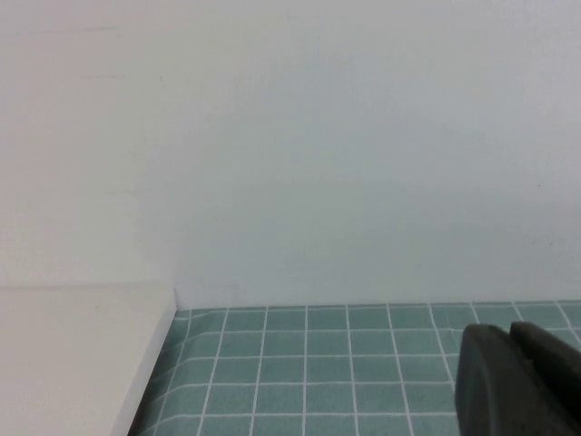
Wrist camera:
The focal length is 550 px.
Q1. depth of the spot at [376, 389]
Give it in cm. Format: JSON
A1. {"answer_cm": 57.7}

Q2. Tell me the distance from the camera to the white board located at [73, 355]. Give it in cm. Format: JSON
A2. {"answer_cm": 60.0}

Q3. Okay, the spot at [92, 404] versus the spot at [24, 239]: which one's closer to the camera? Format: JSON
A3. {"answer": "spot at [92, 404]"}

Q4. distance camera the spot at [245, 42]
Give it in cm. Format: JSON
A4. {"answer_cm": 56.9}

